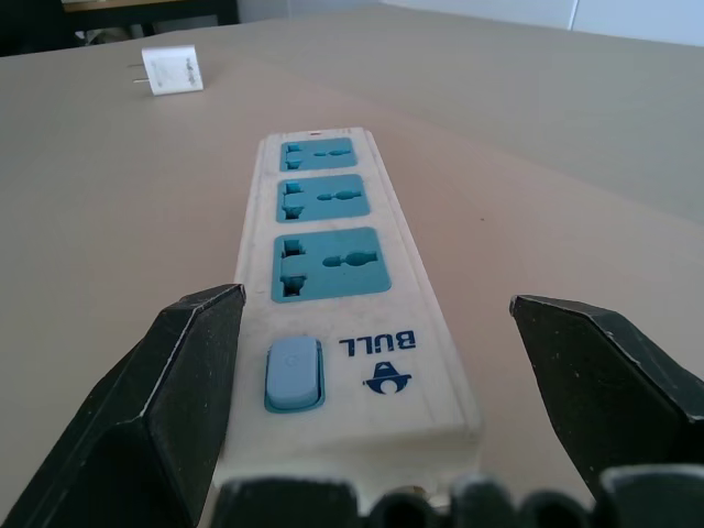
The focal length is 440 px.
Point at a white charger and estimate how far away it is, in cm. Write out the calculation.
Position in the image: (171, 70)
Edge pixels: (165, 48), (169, 92)
Apparent size = √((169 − 165)² + (92 − 48)²) = 44 px
True size ≈ 3.9 cm
Distance from the camera = focal length × true size ÷ apparent size = 440 × 3.9 ÷ 44 = 39.0 cm
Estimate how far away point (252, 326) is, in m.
0.108
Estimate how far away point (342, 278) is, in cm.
12.4
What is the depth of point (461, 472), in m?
0.089
